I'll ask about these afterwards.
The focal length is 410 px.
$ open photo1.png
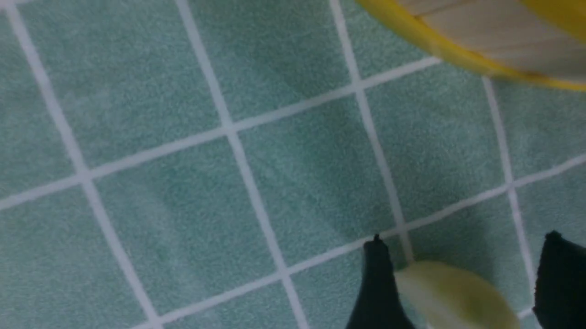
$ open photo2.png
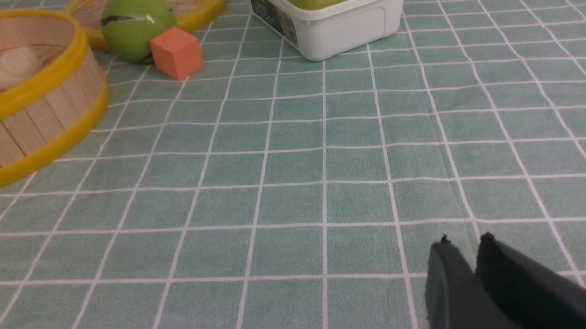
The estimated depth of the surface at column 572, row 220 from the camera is 26.3 cm.
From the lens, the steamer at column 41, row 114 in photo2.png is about 33.2 cm away.
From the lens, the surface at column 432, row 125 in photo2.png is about 34.3 cm away.
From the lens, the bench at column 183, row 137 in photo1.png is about 11.5 cm away.
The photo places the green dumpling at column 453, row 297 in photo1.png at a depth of 12.6 cm.
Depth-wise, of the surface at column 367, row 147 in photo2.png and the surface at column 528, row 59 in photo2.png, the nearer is the surface at column 367, row 147 in photo2.png.
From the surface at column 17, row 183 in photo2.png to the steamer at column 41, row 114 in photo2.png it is 5.9 cm.
